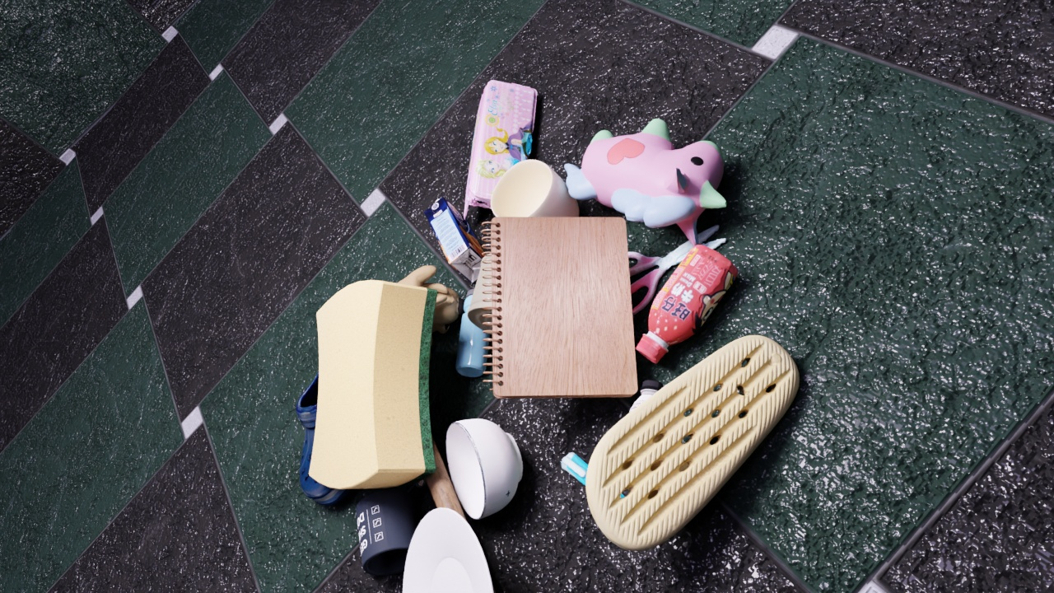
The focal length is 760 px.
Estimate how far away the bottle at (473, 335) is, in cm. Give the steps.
Edge pixels: (471, 294), (466, 377)
Physical size parallel to the image plane: about 11.3 cm
Apparent size = sqrt((471 - 466)^2 + (377 - 294)^2) = 83 px
Distance = focal length * physical size / apparent size = 760 * 11.3 / 83 = 103.5 cm
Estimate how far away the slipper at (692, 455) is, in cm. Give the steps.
Edge pixels: (598, 527), (781, 345)
Physical size parallel to the image plane: about 25.8 cm
Apparent size = sqrt((781 - 598)^2 + (527 - 345)^2) = 258 px
Distance = focal length * physical size / apparent size = 760 * 25.8 / 258 = 76.0 cm
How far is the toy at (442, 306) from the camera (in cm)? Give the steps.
Edge pixels: (414, 269), (452, 323)
Physical size parallel to the image plane: about 9.2 cm
Apparent size = sqrt((452 - 414)^2 + (323 - 269)^2) = 66 px
Distance = focal length * physical size / apparent size = 760 * 9.2 / 66 = 105.9 cm
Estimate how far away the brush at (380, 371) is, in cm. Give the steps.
Edge pixels: (374, 279), (371, 489)
Physical size parallel to the image plane: about 26.3 cm
Apparent size = sqrt((374 - 371)^2 + (489 - 279)^2) = 210 px
Distance = focal length * physical size / apparent size = 760 * 26.3 / 210 = 95.2 cm
